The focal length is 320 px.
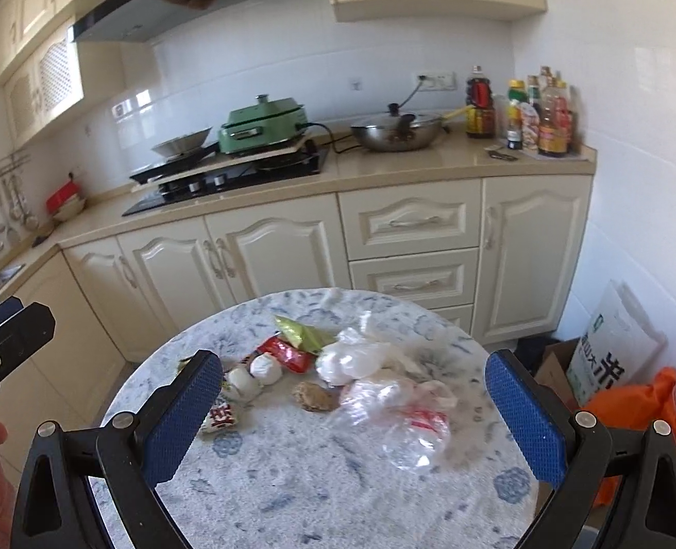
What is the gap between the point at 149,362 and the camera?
17.31 inches

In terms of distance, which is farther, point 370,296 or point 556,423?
point 370,296

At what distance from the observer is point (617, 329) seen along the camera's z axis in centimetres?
57.0

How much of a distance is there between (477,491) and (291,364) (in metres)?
0.271

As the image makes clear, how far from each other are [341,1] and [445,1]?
1.143ft

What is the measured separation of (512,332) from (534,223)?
18.21 inches

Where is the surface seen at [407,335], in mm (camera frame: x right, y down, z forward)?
(93, 82, 418)

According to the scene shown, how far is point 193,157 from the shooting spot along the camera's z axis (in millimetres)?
918

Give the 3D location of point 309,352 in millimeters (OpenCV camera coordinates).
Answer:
(-37, 101, 406)

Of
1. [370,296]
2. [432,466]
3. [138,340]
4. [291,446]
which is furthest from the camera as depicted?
[138,340]

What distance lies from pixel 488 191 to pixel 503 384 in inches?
32.09

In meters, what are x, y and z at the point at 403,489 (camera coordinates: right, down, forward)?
(0.059, 0.203, 0.246)

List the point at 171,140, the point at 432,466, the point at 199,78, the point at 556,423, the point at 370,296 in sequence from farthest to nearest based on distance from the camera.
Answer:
the point at 199,78, the point at 171,140, the point at 370,296, the point at 432,466, the point at 556,423

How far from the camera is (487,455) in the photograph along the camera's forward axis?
0.826 feet

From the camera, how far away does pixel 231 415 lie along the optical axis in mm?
334

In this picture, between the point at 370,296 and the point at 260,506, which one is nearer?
the point at 260,506

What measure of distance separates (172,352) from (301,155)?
80.0 centimetres

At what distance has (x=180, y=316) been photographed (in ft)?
3.570

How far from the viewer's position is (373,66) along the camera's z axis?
3.477ft

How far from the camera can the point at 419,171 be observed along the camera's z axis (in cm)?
76.3

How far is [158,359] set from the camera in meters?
0.445

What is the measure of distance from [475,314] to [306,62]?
1160mm
